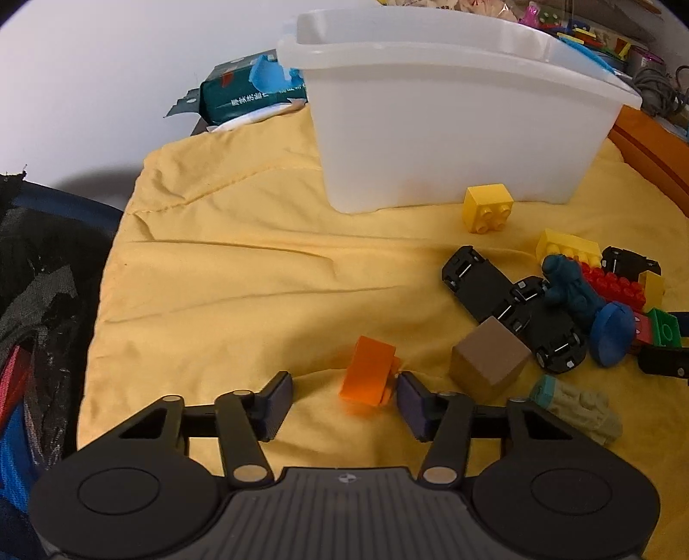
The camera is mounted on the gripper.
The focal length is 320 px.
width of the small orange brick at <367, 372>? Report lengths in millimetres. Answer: About 21 millimetres.
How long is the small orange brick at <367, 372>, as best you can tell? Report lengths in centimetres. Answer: Roughly 3.3 centimetres at its longest.
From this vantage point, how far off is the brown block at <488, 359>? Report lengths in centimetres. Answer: The depth is 13.8 centimetres.
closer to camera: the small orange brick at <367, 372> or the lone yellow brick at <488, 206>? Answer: The small orange brick, I think.
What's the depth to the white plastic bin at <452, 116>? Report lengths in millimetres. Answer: Looks like 169 millimetres.
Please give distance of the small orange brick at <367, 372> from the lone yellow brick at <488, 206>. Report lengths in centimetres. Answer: Best guess: 14.9 centimetres.
